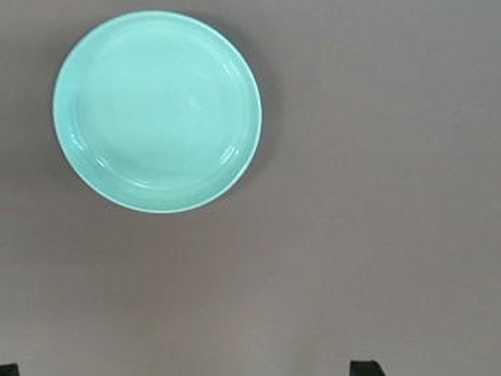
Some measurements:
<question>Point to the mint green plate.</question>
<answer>x=159, y=113</answer>
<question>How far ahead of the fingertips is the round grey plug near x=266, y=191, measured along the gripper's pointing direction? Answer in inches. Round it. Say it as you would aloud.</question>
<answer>No round grey plug visible.</answer>
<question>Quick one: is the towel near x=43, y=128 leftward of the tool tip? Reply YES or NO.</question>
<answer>No towel in view.</answer>
